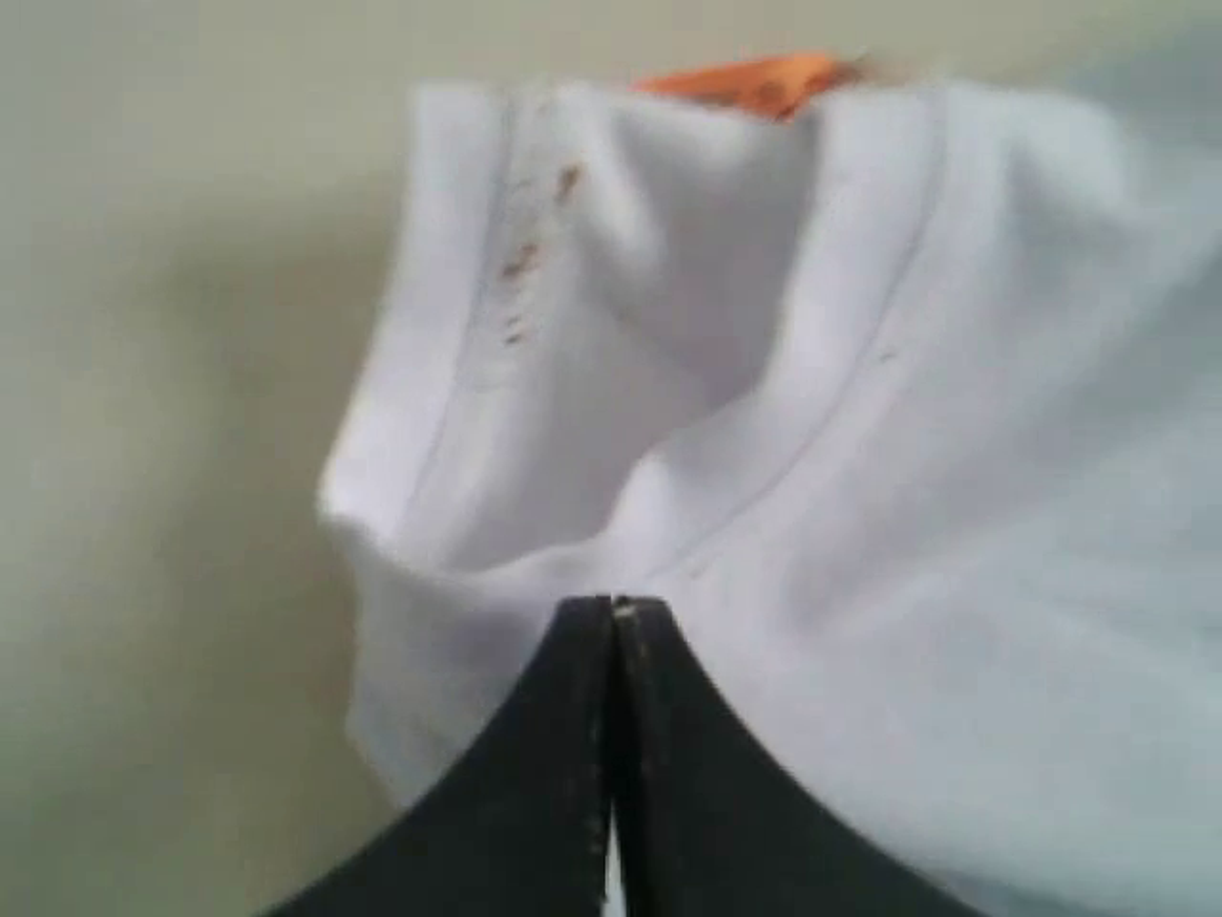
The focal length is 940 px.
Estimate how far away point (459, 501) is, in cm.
16.8
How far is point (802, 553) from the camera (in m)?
0.166
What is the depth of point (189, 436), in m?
0.175
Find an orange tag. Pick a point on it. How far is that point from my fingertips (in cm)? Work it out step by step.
Where the fingertips would meet: pixel (620, 666), depth ≈ 12.0 cm
Orange tag: pixel (755, 81), depth ≈ 18.3 cm
Ahead = object depth - fingertip depth = 18.3 - 12.0 = 6.3 cm
Right of the fingertips ≈ 2.7 cm
Down from the fingertips ≈ -9.7 cm
Straight-line distance = sqrt(ahead^2 + right^2 + down^2) = sqrt(6.3^2 + 2.7^2 + (-9.7)^2) = 11.9 cm
